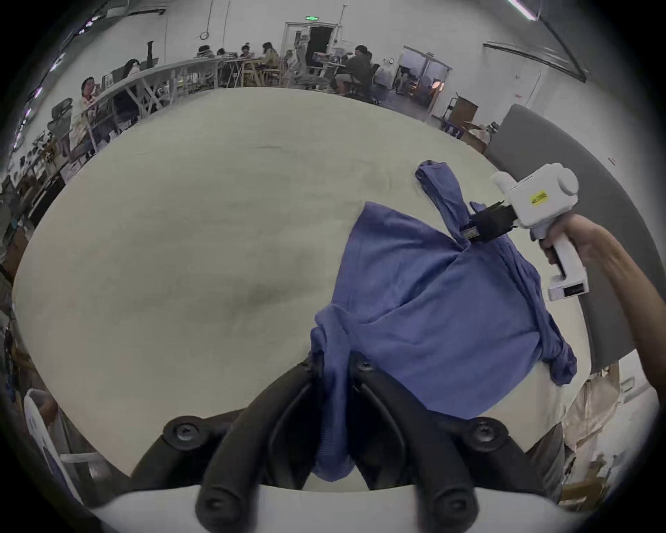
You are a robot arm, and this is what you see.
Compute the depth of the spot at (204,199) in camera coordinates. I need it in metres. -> I'd estimate 0.229 metres.
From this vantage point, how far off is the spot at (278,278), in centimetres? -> 19.1 centimetres.
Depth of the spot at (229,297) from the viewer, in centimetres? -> 17.0 centimetres.
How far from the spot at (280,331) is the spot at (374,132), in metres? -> Approximately 0.625 metres.
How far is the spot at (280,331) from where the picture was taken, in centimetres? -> The depth is 16.4 centimetres.
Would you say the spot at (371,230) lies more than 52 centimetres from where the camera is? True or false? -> False
